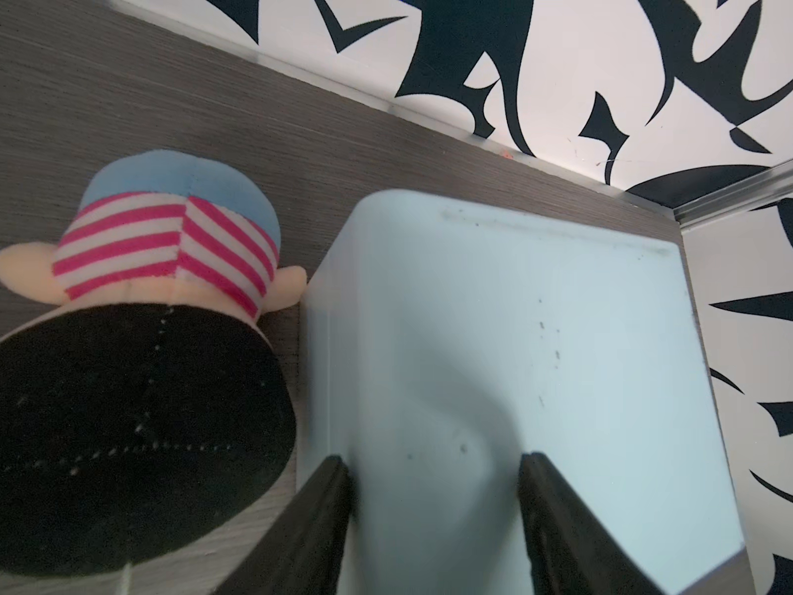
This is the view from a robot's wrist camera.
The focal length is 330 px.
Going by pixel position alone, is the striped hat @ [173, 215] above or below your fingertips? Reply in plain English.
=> The striped hat @ [173, 215] appears above the fingertips in the shot.
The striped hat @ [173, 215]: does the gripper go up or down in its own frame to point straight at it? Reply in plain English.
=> To aim directly at the striped hat @ [173, 215], the end effector must shift, in its own frame, up.
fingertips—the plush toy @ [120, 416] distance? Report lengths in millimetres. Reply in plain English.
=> The plush toy @ [120, 416] sits 101 mm from the gripper's fingertips.
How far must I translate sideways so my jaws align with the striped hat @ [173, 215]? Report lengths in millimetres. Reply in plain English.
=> With respect to the gripper tips, the lateral displacement of the striped hat @ [173, 215] is 114 mm left.
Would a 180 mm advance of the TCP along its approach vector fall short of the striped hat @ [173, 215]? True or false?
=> False
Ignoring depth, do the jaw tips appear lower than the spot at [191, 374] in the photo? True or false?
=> True.
